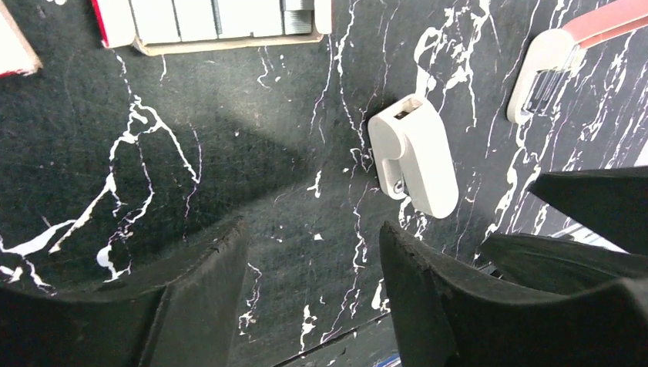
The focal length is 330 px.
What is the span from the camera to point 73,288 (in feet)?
0.428

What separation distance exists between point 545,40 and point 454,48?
8.4 centimetres

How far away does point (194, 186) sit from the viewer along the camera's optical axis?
14.2 centimetres

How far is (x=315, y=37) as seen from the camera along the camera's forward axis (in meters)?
0.134

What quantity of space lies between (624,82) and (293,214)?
1.352 feet

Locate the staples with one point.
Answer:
(244, 13)

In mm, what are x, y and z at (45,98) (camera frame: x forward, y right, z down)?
(103, -88, -27)

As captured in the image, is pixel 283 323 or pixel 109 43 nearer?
pixel 109 43

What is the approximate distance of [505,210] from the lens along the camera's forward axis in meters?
0.330

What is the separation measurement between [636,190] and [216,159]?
0.190 metres

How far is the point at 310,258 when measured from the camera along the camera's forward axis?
0.658 feet

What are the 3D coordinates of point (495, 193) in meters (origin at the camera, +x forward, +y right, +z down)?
(0.301, 0.154, 0.009)

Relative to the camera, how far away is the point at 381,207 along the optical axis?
21.8 centimetres

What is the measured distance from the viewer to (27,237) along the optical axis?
0.115 m

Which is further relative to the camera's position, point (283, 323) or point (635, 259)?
point (283, 323)

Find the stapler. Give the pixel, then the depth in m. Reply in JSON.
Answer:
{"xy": [414, 156], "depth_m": 0.164}

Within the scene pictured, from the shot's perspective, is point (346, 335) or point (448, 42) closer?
point (448, 42)

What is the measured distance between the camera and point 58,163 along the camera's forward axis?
11.1 cm

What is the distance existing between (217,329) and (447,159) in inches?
5.42
